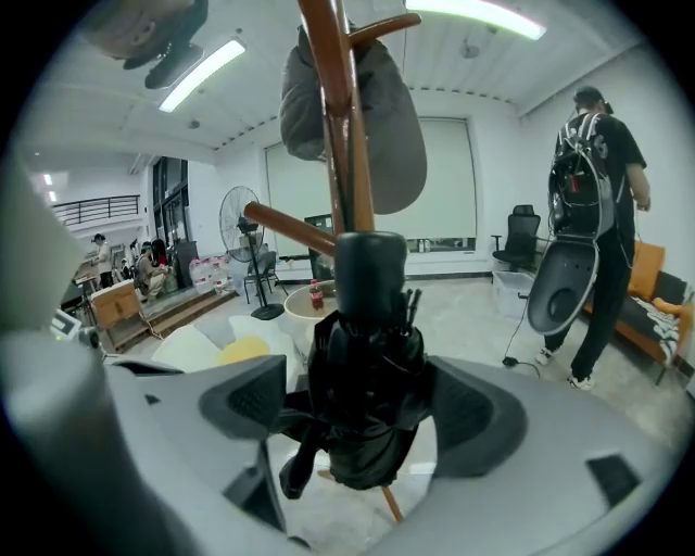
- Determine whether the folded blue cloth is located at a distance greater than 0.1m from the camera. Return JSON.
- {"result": null}
- Any umbrella in view? Return JSON.
- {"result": true}
